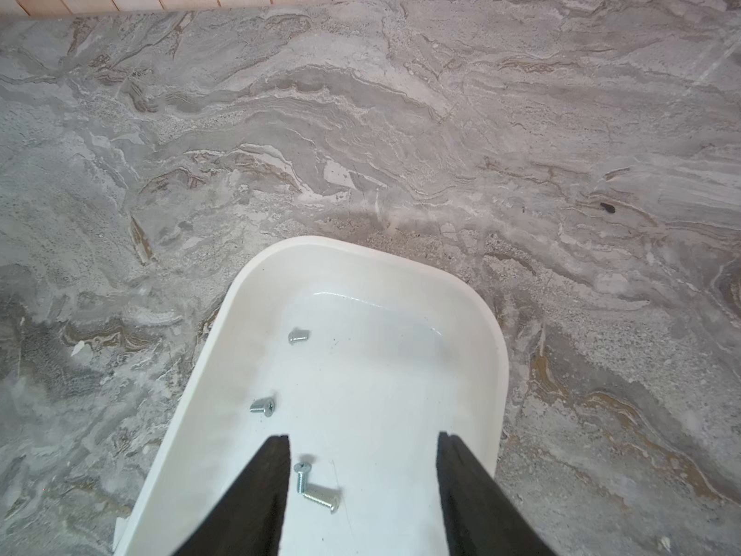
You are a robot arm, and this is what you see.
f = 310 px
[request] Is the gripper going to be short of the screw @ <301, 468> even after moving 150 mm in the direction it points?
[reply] No.
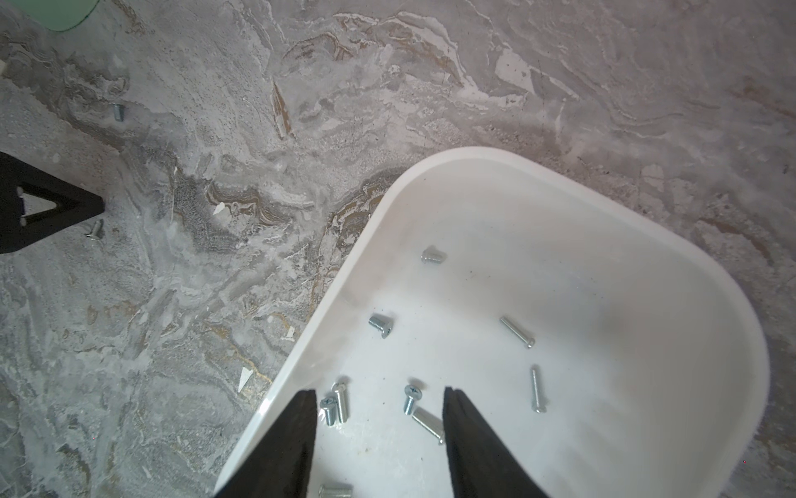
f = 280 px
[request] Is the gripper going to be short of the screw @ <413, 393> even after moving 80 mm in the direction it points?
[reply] No.
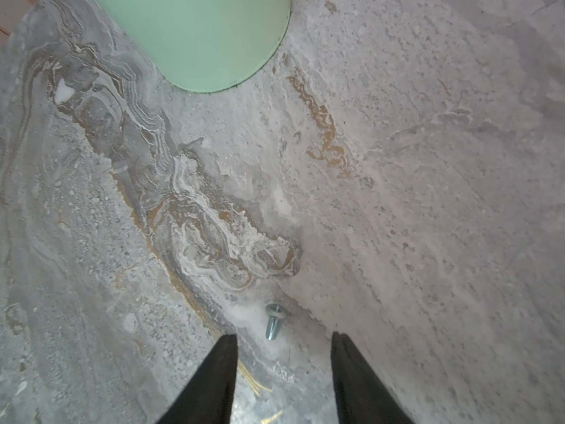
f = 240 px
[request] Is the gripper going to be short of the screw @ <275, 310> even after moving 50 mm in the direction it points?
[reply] No.
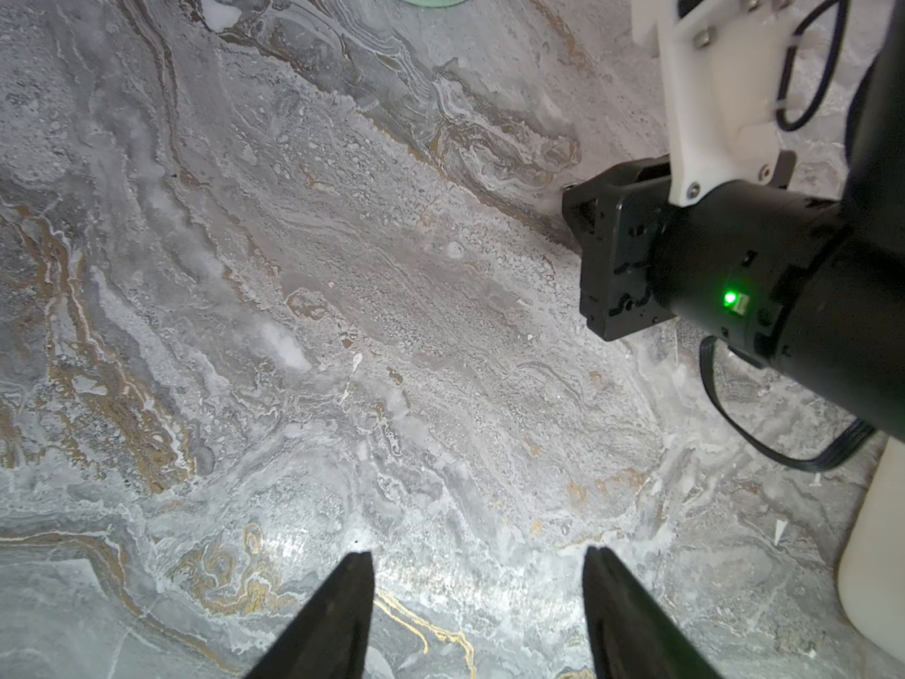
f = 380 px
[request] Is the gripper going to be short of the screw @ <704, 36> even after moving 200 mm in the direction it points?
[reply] No.
